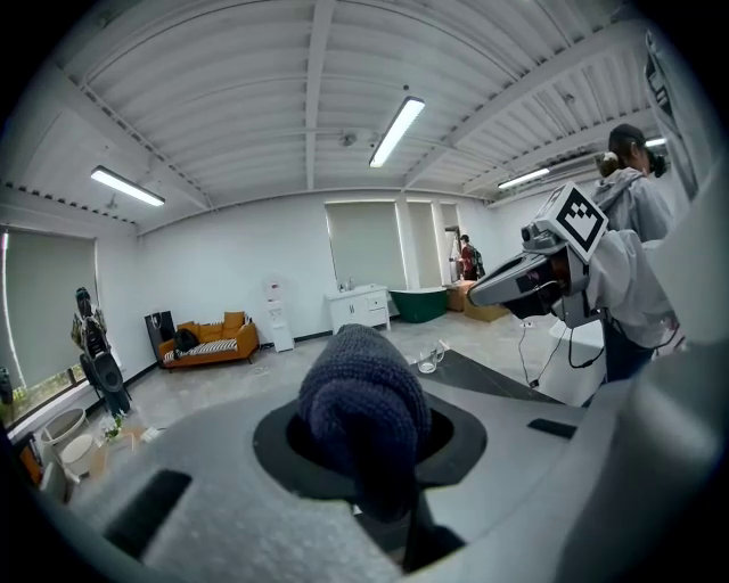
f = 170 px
<question>In this image, which is closer: the surface at (335,203) or the surface at (263,358)?</question>
<answer>the surface at (263,358)</answer>
<question>What distance is the surface at (501,156) from the camera at?</question>
<answer>7.0 ft</answer>
<question>distance camera the surface at (357,150)</question>
<answer>6.9 ft</answer>
<question>Estimate, in the real 3D scene, the distance from the surface at (263,358) to the surface at (234,377).</question>
<answer>2.0 ft</answer>
<question>From where this photo was taken, how far away is the surface at (357,238)?</question>
<answer>10.9 ft</answer>
<question>How far is the surface at (234,377) from where the picture was taken?</question>
<answer>6.2 ft</answer>
<question>What's the depth to the surface at (238,369)?</question>
<answer>6.8 ft</answer>
<question>Distance between the surface at (335,203) and the surface at (501,156) please</question>
<answer>10.9 ft</answer>
